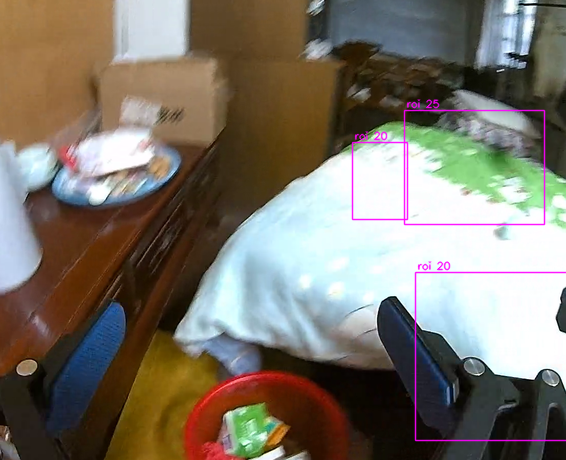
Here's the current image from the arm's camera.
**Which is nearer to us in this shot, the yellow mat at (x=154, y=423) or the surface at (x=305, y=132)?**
the yellow mat at (x=154, y=423)

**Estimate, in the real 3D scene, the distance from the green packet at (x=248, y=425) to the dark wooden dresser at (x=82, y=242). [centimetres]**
41.4 centimeters

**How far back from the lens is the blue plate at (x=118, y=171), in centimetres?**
65.9 centimeters

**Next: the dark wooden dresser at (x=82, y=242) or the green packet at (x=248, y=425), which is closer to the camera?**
the green packet

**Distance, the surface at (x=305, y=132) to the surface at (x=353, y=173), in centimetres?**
59.5 centimeters

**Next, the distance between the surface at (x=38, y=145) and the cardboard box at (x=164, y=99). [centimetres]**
40.3 centimeters

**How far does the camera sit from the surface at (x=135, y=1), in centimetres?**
84.4 centimeters

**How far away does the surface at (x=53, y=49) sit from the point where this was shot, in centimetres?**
61.0 centimeters

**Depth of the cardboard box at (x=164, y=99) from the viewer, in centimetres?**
83.3 centimeters

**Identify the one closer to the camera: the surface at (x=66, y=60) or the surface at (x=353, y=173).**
the surface at (x=353, y=173)

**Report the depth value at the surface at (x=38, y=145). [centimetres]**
66.1 centimeters

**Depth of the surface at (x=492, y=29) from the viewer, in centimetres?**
256.0 centimeters

